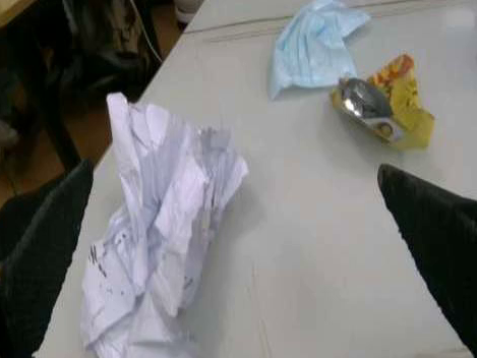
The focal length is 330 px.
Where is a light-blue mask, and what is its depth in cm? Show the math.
Pixel: (311, 58)
Edges: (276, 41), (352, 60)
Span in pixels = sqrt((352 - 276)**2 + (60 - 41)**2) = 78 px
Actual span ~ 8.7 cm
Distance = focal length * actual span / span in pixels = 330 * 8.7 / 78 = 36.8 cm
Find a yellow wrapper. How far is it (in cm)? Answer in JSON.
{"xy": [407, 129], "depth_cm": 24.1}
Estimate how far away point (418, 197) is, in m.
0.098
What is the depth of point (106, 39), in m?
2.074
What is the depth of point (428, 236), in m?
0.094
